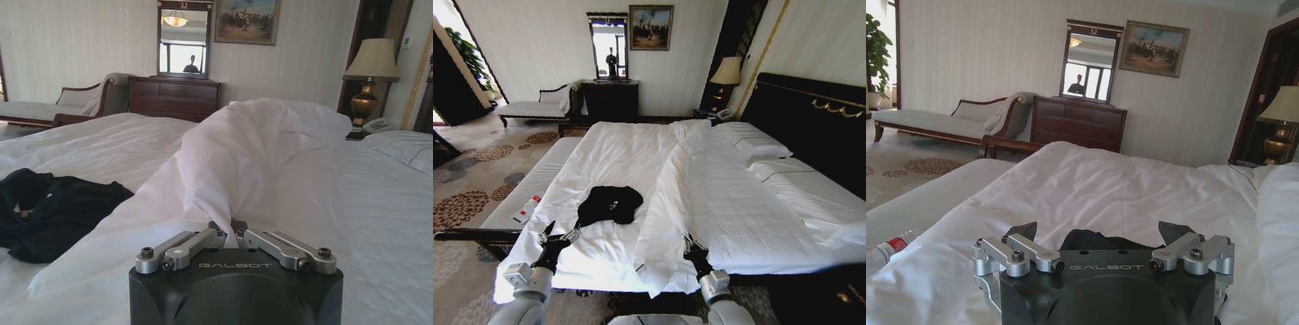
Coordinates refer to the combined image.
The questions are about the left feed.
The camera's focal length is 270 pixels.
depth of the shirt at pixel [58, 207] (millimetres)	476
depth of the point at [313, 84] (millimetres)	3431
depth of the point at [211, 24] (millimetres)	3333
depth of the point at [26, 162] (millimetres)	802
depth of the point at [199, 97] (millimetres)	3176
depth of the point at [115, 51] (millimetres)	3557
